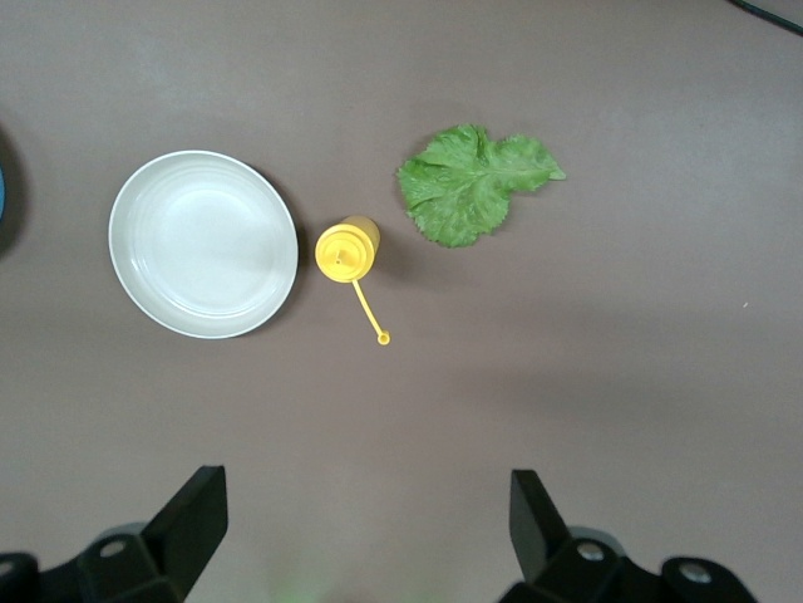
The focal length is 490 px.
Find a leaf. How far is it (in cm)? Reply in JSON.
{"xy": [472, 182], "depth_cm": 50.7}
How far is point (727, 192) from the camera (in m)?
0.52
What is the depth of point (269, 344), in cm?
55.8
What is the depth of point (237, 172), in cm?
49.5
